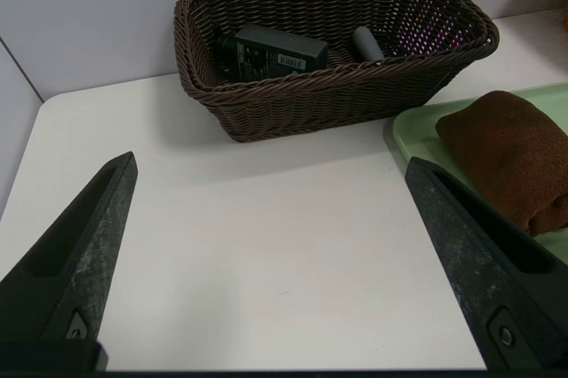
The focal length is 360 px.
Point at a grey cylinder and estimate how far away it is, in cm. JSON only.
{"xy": [366, 43], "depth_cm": 44.1}
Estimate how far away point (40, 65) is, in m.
0.480
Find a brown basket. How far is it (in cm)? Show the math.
Position in the image: (332, 93)
Edge pixels: (178, 72), (491, 20)
Size in the image = sqrt((491 - 178)**2 + (72 - 20)**2) = 317 px
True size ~ 29.6 cm
Distance from the camera = focal length * true size / size in the image = 360 * 29.6 / 317 = 33.6 cm
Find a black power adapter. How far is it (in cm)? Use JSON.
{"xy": [276, 52], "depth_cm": 38.7}
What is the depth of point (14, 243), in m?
0.361
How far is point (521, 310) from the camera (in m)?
0.070
